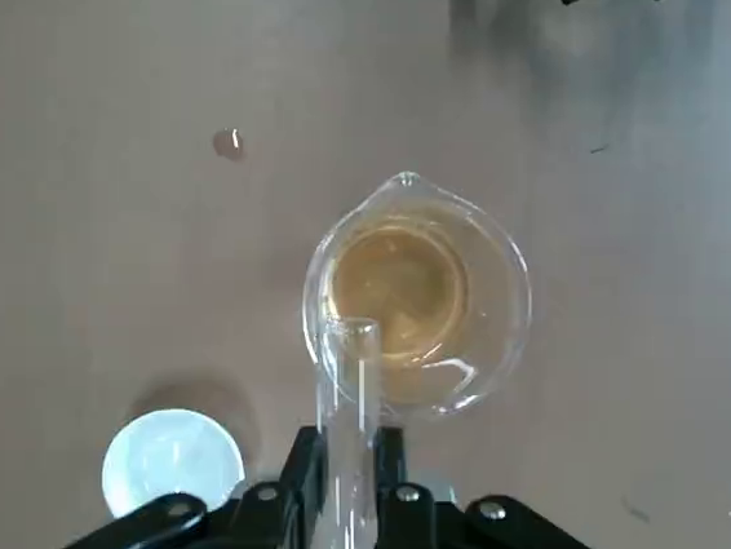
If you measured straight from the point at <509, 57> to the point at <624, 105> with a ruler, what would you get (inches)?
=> 2.7 inches.
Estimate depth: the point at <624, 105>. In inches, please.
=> 10.6 inches.
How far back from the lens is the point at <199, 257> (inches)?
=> 10.3 inches.
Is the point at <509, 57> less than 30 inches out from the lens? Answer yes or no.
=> Yes.
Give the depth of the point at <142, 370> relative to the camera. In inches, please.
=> 10.3 inches.
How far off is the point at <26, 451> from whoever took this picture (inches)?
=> 10.2 inches.
